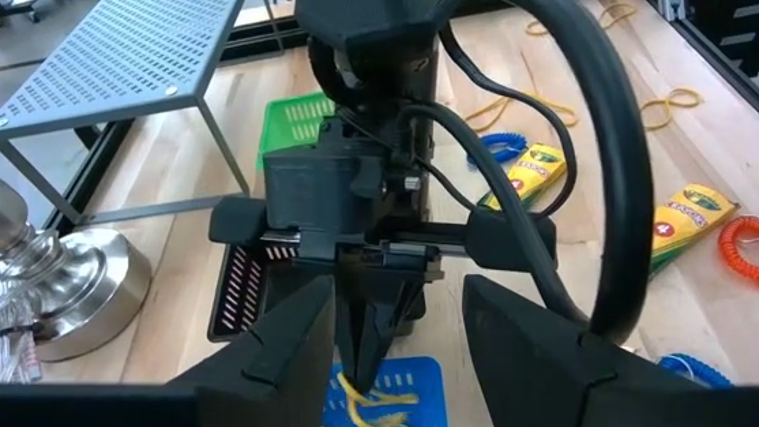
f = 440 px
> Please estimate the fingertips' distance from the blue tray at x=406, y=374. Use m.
0.181
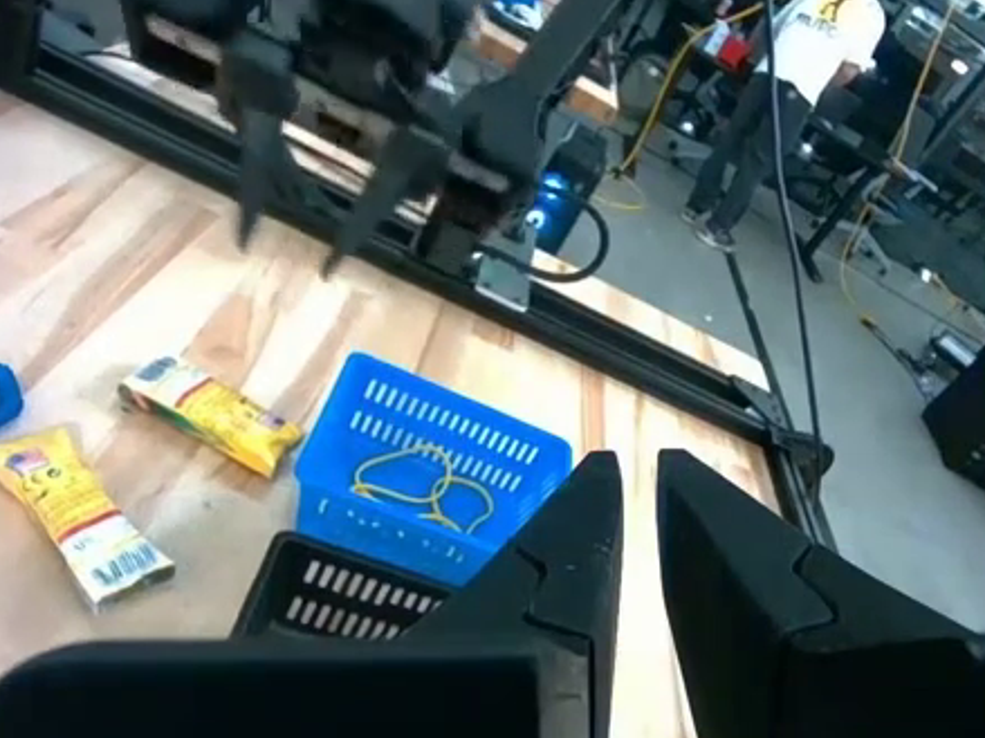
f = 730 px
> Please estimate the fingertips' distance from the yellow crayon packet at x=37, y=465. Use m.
0.339
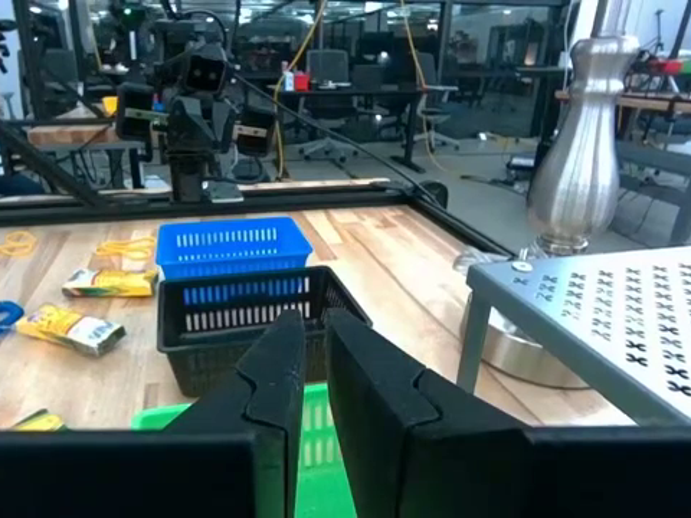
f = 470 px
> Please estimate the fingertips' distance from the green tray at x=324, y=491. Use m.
0.196
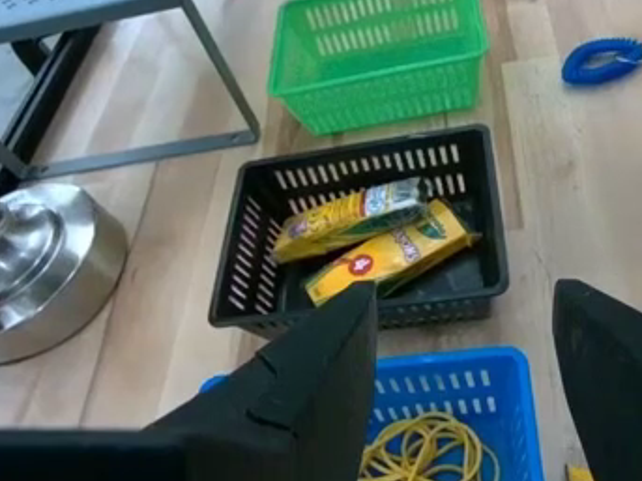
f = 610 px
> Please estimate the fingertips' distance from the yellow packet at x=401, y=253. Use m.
0.225
